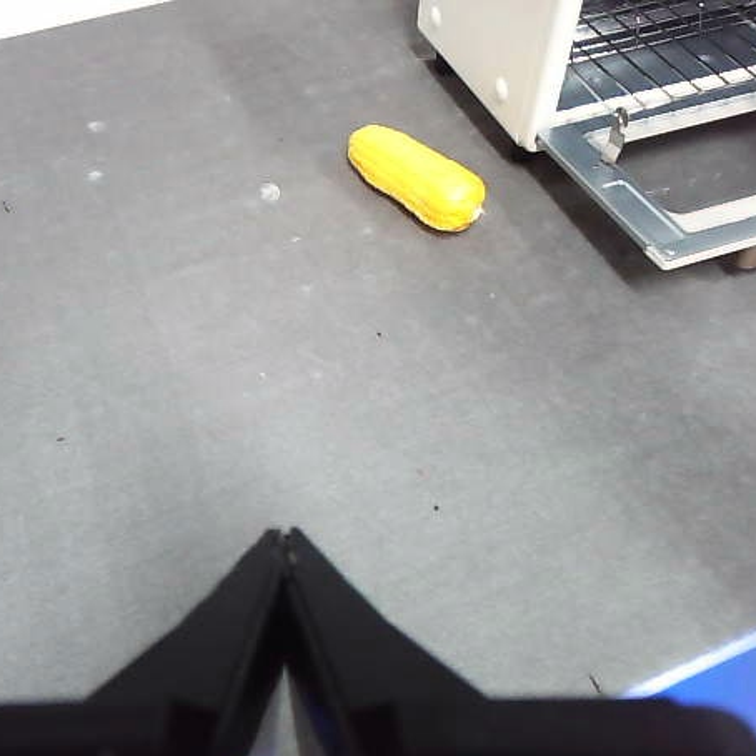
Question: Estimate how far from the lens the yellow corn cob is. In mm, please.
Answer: 535

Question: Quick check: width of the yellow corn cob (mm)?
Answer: 43

